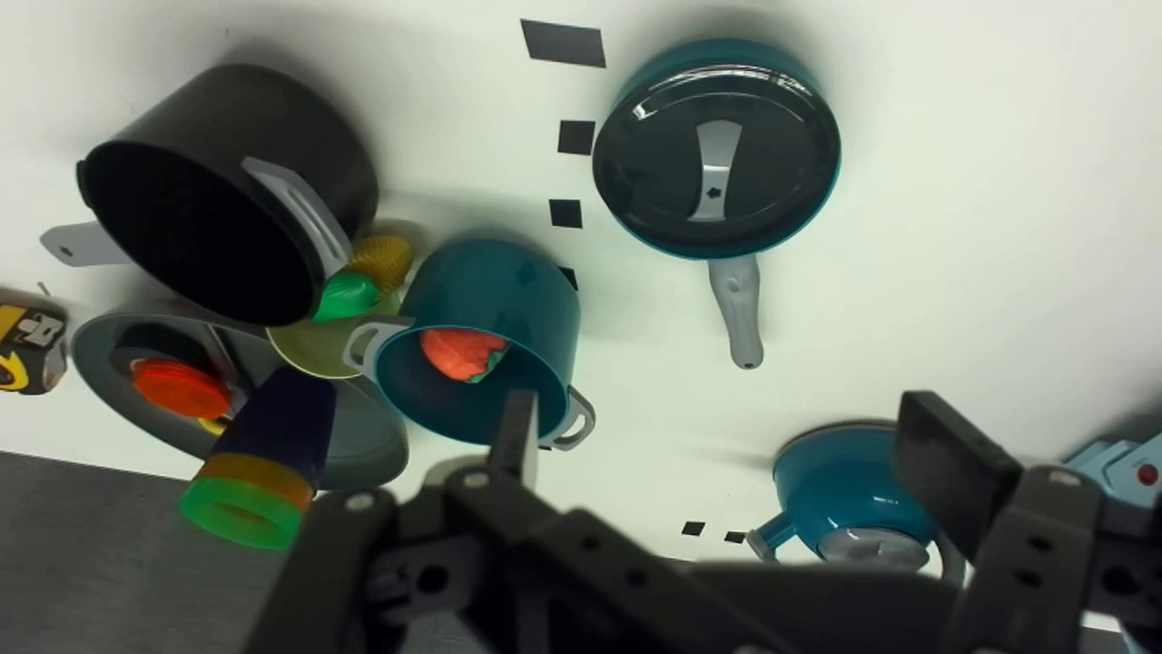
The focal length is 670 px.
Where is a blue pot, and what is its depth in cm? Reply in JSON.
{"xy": [490, 289], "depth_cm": 36.2}
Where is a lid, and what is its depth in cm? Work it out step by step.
Pixel: (715, 151)
Edge pixels: (594, 165), (839, 155)
Apparent size = √((839 − 594)² + (165 − 155)²) = 245 px
Actual size ≈ 11.3 cm
Distance = focal length × actual size ÷ apparent size = 670 × 11.3 ÷ 245 = 30.9 cm
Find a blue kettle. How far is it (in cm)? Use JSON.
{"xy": [857, 519], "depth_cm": 45.3}
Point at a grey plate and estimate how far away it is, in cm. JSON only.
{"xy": [369, 432], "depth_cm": 56.0}
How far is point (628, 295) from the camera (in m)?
0.429
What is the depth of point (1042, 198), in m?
0.341
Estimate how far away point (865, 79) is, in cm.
30.7
